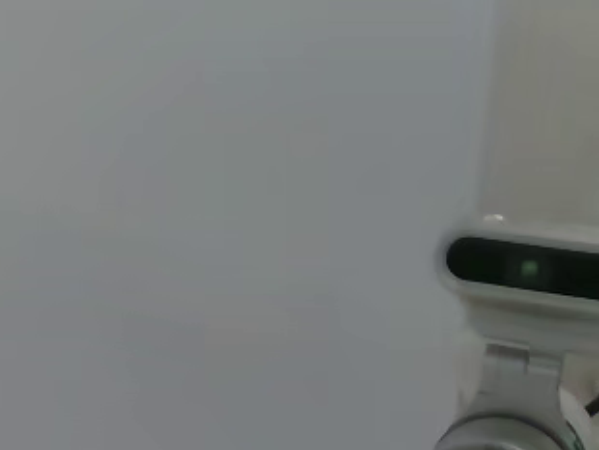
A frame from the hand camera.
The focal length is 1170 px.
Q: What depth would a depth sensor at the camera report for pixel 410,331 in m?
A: approximately 0.821 m
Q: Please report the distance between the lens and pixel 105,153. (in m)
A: approximately 0.831 m
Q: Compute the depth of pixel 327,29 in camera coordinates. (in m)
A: approximately 0.826 m
